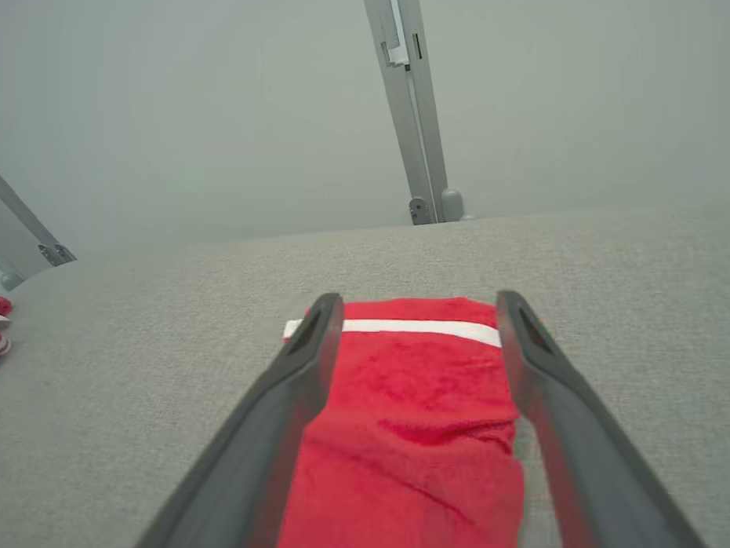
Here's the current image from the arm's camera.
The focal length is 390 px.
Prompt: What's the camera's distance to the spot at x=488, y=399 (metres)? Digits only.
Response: 0.185

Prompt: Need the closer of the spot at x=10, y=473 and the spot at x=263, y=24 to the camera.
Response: spot at x=10, y=473

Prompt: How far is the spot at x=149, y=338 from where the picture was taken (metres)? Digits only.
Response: 0.377

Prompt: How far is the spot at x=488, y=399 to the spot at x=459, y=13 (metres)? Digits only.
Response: 0.565

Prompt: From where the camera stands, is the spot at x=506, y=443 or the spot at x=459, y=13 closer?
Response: spot at x=506, y=443

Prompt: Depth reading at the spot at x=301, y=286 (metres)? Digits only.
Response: 0.377

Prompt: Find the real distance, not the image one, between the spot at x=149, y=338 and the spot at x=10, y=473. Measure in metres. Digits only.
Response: 0.135

